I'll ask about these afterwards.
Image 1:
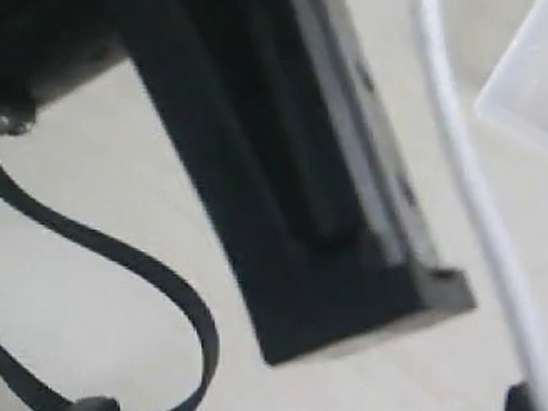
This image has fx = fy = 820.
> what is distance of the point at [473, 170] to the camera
24.6 cm
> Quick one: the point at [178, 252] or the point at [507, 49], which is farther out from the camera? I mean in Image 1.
the point at [178, 252]
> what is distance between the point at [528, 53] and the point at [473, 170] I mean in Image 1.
3.8 cm
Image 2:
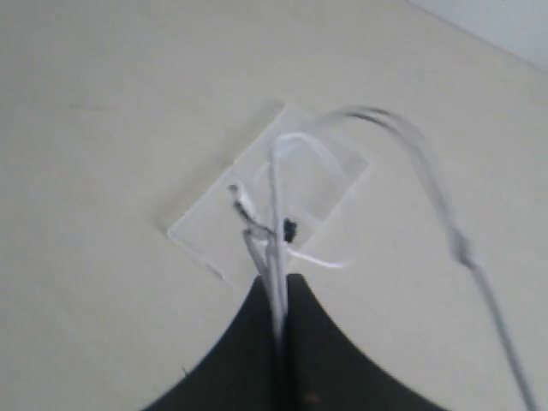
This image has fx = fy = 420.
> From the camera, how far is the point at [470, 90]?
46.4 cm
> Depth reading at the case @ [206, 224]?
40.0 cm
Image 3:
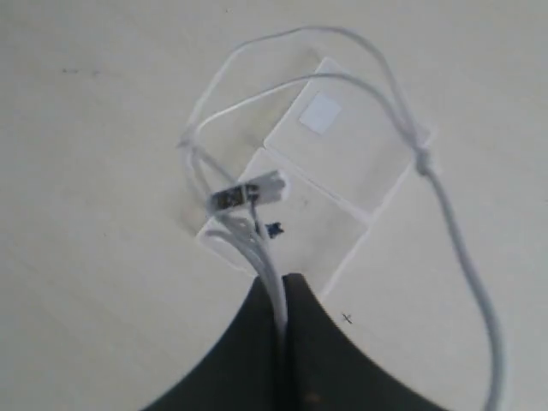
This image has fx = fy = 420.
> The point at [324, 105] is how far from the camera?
36.1 cm
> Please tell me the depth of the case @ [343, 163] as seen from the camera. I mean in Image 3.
35.3 cm
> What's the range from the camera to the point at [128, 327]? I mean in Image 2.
36.5 cm
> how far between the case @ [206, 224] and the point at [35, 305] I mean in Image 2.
16.3 cm
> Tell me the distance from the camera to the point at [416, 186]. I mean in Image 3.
34.8 cm
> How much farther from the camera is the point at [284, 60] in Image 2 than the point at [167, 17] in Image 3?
9.5 cm
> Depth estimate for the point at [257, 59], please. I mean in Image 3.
37.3 cm
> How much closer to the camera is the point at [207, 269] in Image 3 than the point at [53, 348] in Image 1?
5.9 cm
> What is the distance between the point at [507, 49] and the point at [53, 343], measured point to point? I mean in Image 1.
27.0 cm
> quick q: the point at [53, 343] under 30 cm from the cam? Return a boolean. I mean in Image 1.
false
